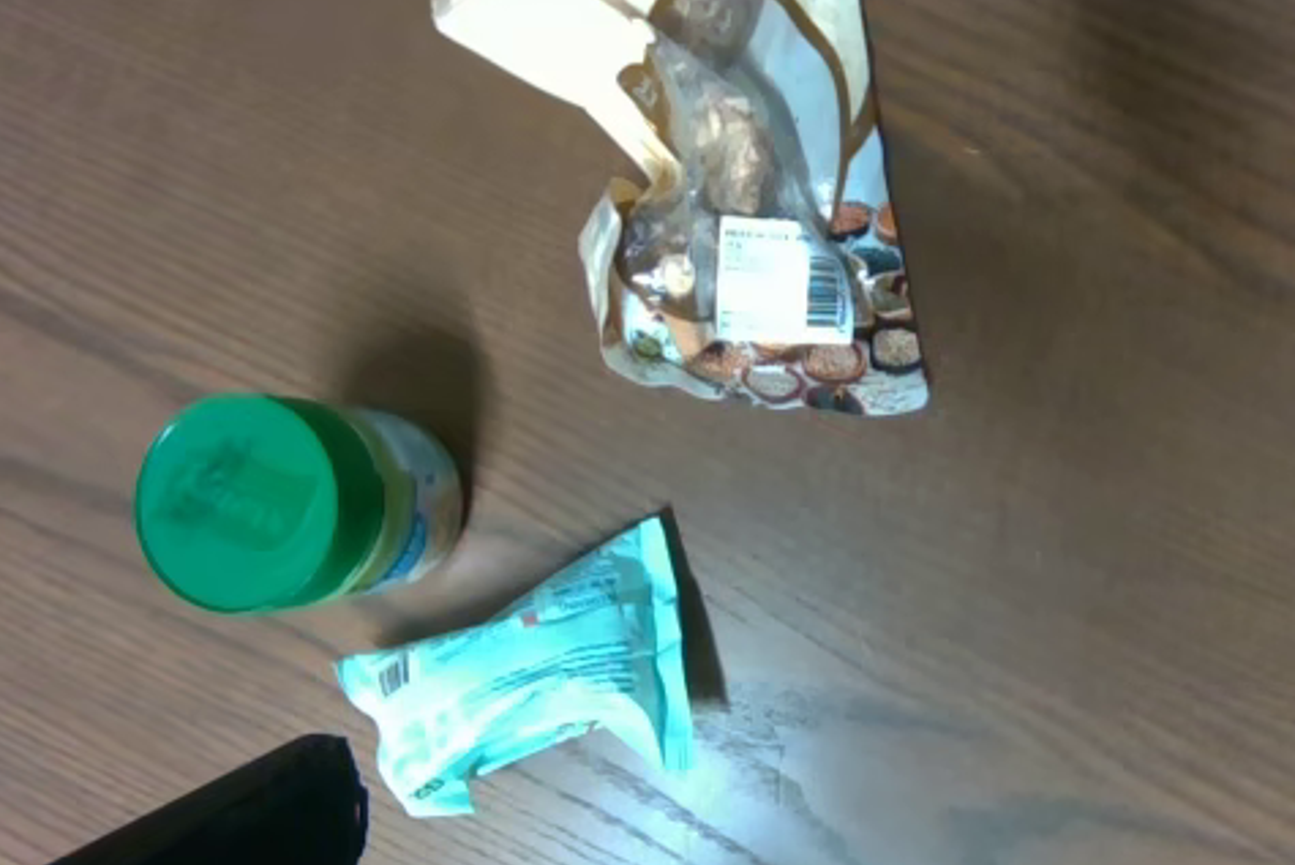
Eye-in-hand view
Which is horizontally closer to the image's right edge, the green-lidded jar or the teal packet near x=543, y=669? Answer: the teal packet
If every pixel's y is replaced by the image height minus y, which side of the teal packet near x=543, y=669 does the green-lidded jar land on, left or right? Answer: left
